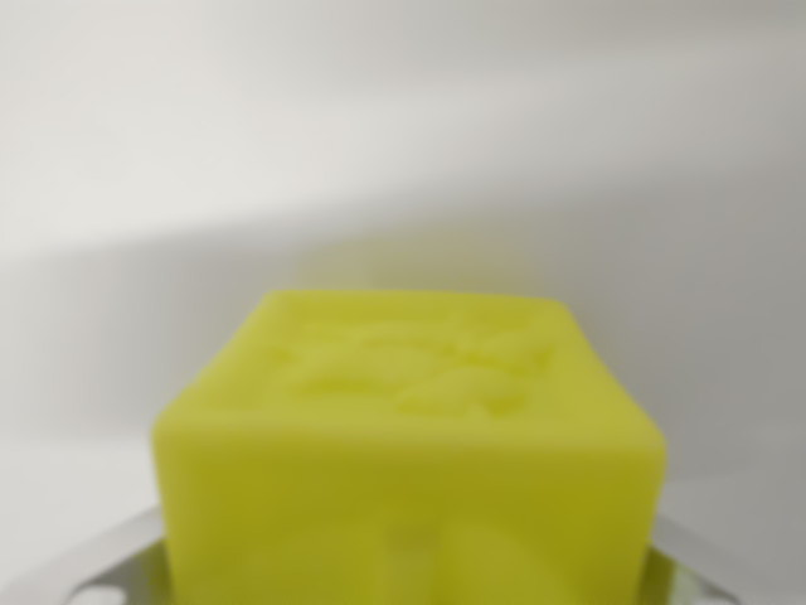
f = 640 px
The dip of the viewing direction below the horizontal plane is 72 degrees.
